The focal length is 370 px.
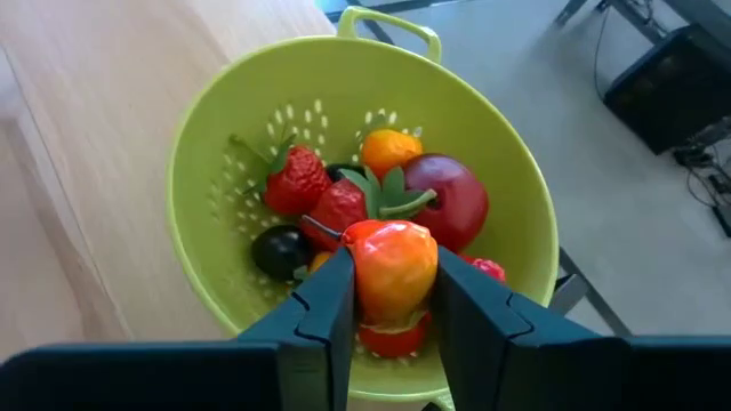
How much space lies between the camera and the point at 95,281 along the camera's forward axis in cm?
28.6

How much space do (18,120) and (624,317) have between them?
199.1 cm

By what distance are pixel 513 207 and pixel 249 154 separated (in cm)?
12.2

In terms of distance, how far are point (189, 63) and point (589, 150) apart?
2318 mm

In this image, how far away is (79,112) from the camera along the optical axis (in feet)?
0.632

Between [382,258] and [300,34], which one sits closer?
[382,258]

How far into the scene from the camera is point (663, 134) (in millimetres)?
2203

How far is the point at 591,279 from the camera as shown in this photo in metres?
1.633

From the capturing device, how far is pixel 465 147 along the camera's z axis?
187 millimetres

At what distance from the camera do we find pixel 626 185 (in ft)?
6.640

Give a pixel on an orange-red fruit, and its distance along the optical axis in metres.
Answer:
(392, 265), 0.090 metres

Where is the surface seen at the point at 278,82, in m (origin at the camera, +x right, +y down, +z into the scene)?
(-0.037, -0.054, 0.165)

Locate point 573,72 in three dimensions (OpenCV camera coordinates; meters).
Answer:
(1.383, -0.861, 2.387)

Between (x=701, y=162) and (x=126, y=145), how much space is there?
10.389ft

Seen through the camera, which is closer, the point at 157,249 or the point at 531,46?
the point at 157,249

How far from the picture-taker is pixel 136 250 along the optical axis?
17.0cm

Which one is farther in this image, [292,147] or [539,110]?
[539,110]

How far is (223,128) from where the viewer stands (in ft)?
0.489
